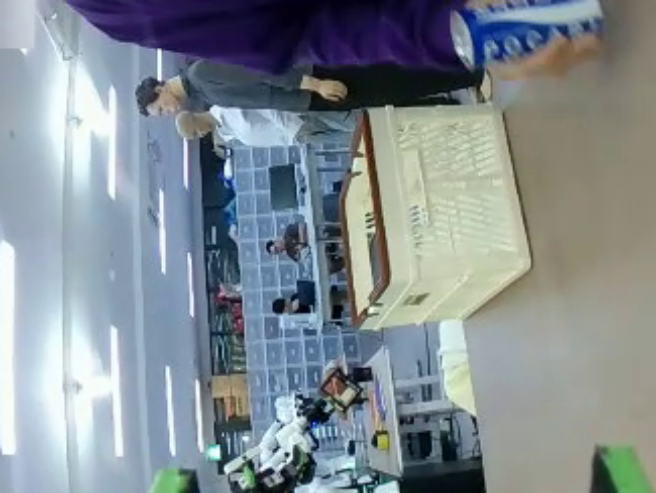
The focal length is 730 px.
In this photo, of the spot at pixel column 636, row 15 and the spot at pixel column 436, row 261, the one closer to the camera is the spot at pixel column 636, row 15.
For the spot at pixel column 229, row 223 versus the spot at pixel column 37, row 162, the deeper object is the spot at pixel column 229, row 223.
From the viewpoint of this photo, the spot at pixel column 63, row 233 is 422 cm away.
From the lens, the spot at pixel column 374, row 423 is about 312 cm away.
